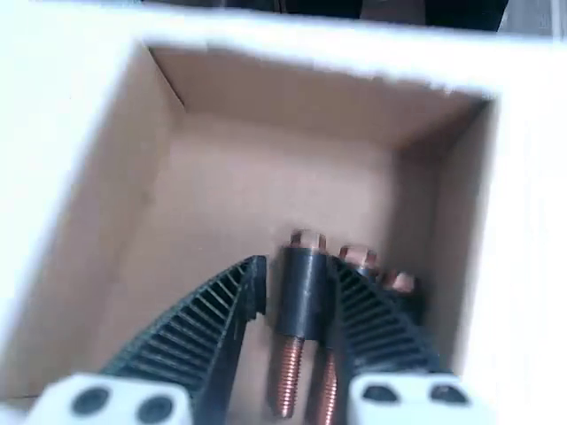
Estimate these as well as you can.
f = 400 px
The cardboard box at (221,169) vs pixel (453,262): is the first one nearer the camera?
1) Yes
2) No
2) No
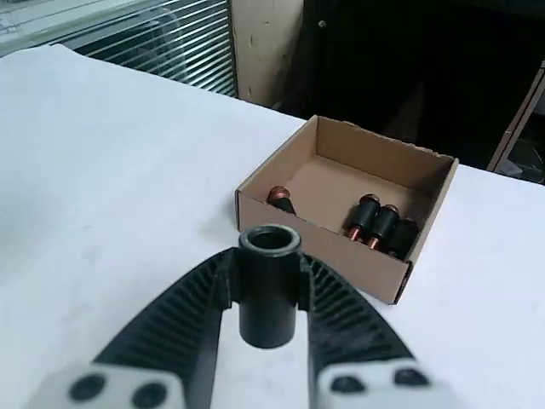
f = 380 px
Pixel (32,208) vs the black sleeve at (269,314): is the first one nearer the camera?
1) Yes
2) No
2) No
